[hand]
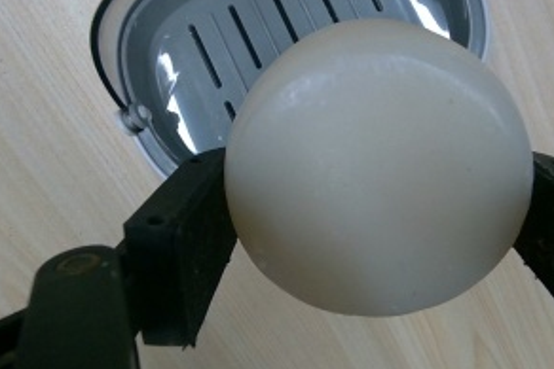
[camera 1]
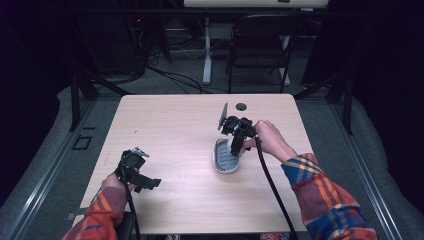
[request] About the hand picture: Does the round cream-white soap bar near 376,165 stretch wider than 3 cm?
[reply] Yes
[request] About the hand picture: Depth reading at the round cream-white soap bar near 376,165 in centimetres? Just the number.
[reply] 7.7
